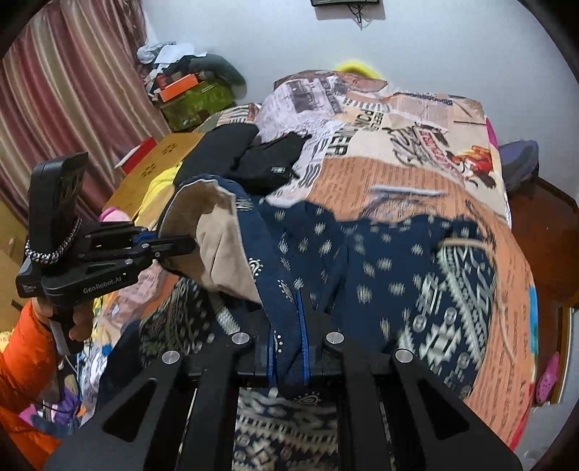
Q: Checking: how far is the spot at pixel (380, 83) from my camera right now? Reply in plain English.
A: The depth of the spot at pixel (380, 83) is 56.7cm.
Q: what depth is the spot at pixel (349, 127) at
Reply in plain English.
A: The distance between the camera and the spot at pixel (349, 127) comes out to 42.8cm.
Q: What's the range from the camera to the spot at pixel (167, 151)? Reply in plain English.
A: The camera is separated from the spot at pixel (167, 151) by 82.3cm.
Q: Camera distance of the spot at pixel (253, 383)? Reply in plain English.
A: Looking through the camera, the spot at pixel (253, 383) is about 6.6cm away.
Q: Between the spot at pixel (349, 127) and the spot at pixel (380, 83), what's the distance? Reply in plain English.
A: From the spot at pixel (349, 127) to the spot at pixel (380, 83) it is 36.9cm.
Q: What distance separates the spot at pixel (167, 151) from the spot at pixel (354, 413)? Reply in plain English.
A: The straight-line distance between the spot at pixel (167, 151) and the spot at pixel (354, 413) is 102.9cm.
